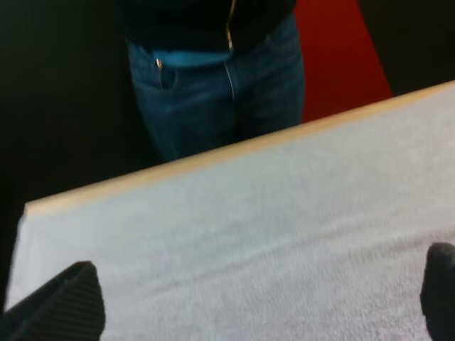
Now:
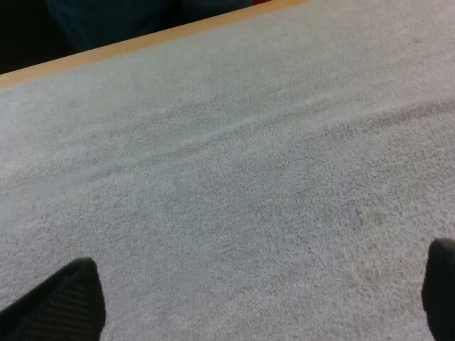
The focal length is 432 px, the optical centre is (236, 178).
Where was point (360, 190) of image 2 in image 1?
[379, 312]
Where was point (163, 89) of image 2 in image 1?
[213, 208]
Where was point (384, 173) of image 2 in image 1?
[400, 297]
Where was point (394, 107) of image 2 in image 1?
[408, 233]
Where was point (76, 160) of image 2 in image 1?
[142, 274]
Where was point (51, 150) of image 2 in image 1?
[122, 264]
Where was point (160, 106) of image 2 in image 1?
[210, 224]
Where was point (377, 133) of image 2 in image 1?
[394, 257]
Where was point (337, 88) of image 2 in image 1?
[359, 212]
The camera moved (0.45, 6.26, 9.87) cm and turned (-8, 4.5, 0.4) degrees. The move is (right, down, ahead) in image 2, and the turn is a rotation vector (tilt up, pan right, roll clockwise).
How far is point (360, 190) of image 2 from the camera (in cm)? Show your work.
Same point in image 1: (379, 312)
Lens distortion: small
With the camera's turn undone = (379, 312) rotated by (8, -4.5, -0.4) degrees = (339, 245)
Parallax in y = 245 − 190 = 55 px
Pixels from centre = 245 − 178 = 67 px
Depth = (focal length × move down − pixels from centre × move ahead) / parallax = (432 × 6.26 − 67 × 9.87) / 55 = (2704.32 − 661.29) / 55 = 2043.03 / 55 = 37.1 cm
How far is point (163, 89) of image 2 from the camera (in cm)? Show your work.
Same point in image 1: (213, 208)
Lens distortion: small
With the camera's turn undone = (213, 208) rotated by (8, -4.5, -0.4) degrees = (179, 148)
Parallax in y = 148 − 89 = 59 px
Pixels from centre = 148 − 178 = -30 px
Depth = (focal length × move down − pixels from centre × move ahead) / parallax = (432 × 6.26 − (-30) × 9.87) / 59 = (2704.32 − (-296.1)) / 59 = 3000.42 / 59 = 50.9 cm
